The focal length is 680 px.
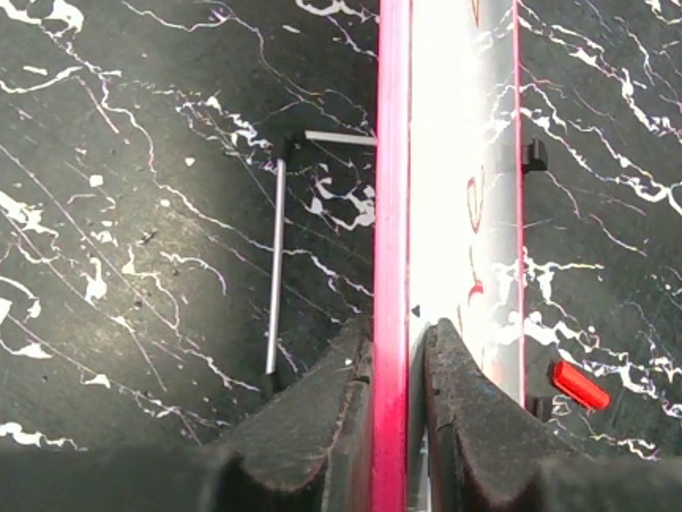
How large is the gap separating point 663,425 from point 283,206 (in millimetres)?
294

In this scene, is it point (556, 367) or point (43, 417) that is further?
point (556, 367)

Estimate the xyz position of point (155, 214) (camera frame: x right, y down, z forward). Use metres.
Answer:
(-0.097, -0.022, 0.373)

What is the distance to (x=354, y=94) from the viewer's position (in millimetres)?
414

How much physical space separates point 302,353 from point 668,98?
33.1 cm

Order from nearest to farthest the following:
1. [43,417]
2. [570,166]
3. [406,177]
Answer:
[406,177] < [43,417] < [570,166]

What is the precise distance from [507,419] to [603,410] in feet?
1.27

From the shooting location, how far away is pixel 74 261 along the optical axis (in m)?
0.36

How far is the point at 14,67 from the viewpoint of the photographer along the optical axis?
1.194 feet

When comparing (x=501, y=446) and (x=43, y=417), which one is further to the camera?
(x=43, y=417)

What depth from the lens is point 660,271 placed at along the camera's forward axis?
0.46 metres

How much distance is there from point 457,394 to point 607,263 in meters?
0.39

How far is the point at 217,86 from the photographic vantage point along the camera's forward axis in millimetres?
392

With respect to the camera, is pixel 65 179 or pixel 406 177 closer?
pixel 406 177

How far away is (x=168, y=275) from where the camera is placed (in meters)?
0.37

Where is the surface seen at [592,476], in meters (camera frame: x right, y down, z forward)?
(0.012, 0.011, 0.032)

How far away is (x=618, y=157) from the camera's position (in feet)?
1.52

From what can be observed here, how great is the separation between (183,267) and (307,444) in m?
0.30

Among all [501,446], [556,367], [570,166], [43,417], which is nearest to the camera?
[501,446]

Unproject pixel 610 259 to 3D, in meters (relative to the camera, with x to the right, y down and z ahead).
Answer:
(0.184, 0.003, 0.449)

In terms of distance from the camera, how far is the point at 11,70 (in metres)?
0.36

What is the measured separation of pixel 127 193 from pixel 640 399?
0.34 meters

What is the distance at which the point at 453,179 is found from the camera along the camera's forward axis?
0.581 ft
